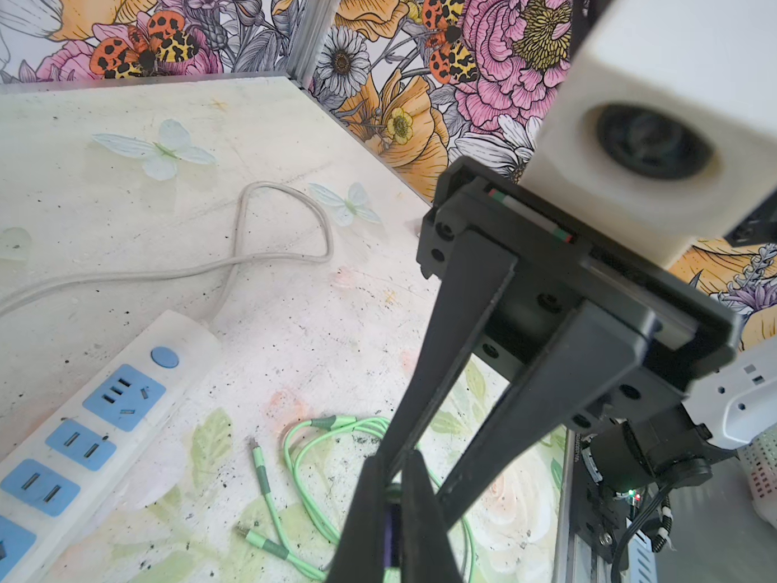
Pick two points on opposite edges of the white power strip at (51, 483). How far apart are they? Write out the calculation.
True size ≈ 5.5 cm
Opposite edges: (18, 446), (86, 521)
Size in the image = √((86 − 18)² + (521 − 446)²) = 101 px
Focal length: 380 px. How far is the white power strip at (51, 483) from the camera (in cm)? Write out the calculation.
Depth = focal length × true size ÷ size in the image = 380 × 5.5 ÷ 101 = 20.7 cm
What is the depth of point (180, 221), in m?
0.396
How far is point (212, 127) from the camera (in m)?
0.518
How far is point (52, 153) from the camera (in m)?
0.369
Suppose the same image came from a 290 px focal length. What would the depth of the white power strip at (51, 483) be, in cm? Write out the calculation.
Depth = focal length × true size ÷ size in the image = 290 × 5.5 ÷ 101 = 15.8 cm
